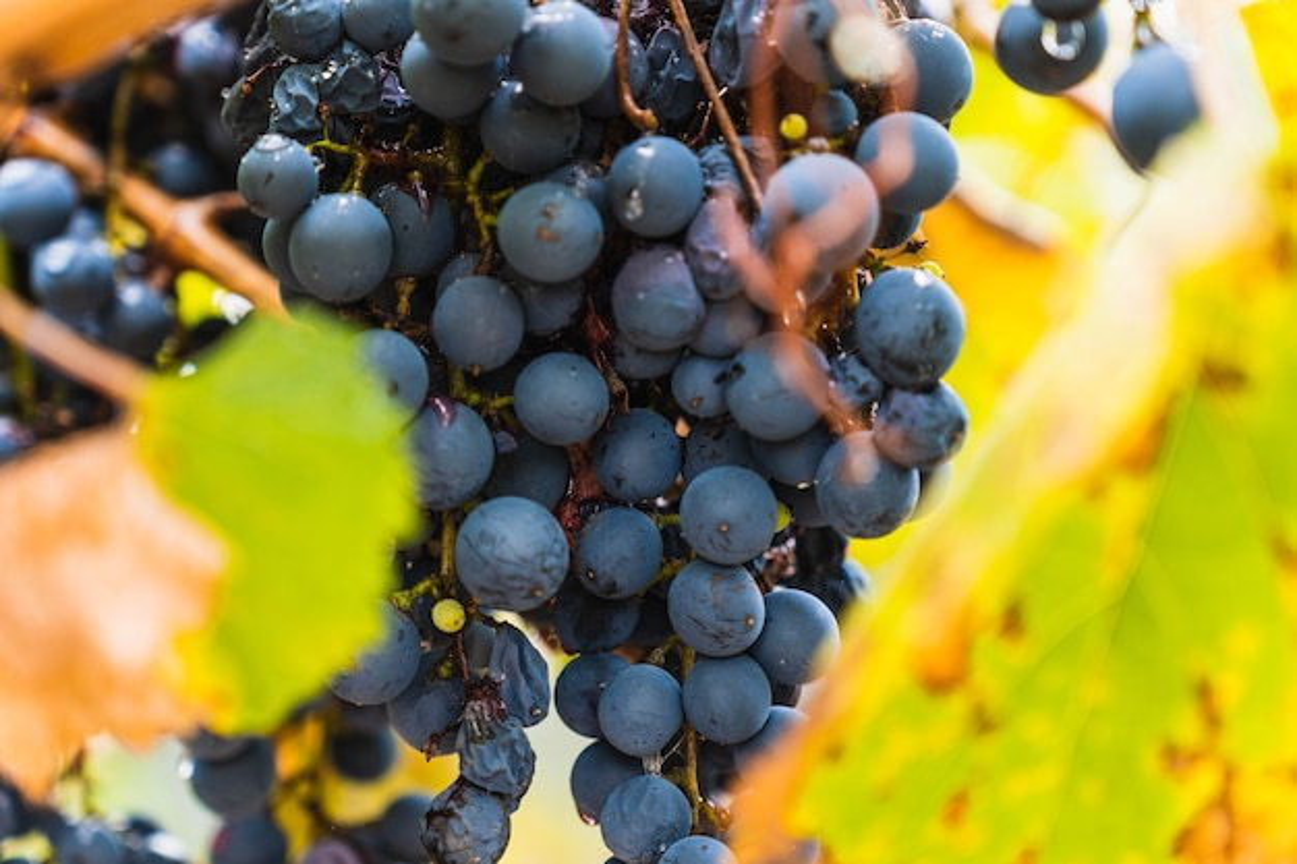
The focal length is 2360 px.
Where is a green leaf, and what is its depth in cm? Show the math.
Position in the image: (282, 508)
Endpoints: (282, 326), (282, 715)
Size in the image = 715 - 326 = 389 px
Actual size ≈ 5.0 cm
Depth = focal length · actual size / size in the image = 2360 · 5.0 / 389 = 30.3 cm
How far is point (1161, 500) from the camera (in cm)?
32.5
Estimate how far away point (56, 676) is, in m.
0.305
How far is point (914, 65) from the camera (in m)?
0.431
